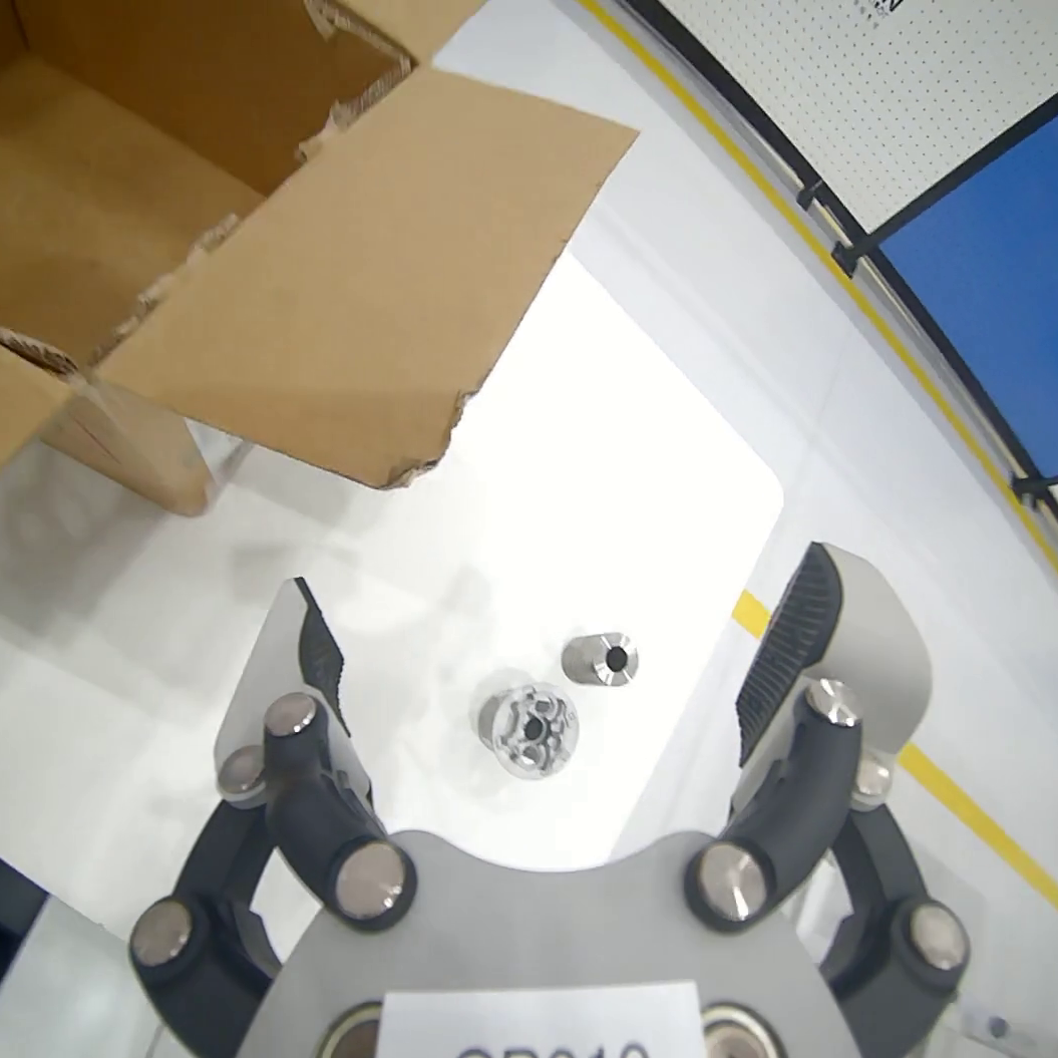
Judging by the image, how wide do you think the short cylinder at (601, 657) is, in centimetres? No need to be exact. 4 cm
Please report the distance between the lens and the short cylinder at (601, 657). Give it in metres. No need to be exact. 0.33 m
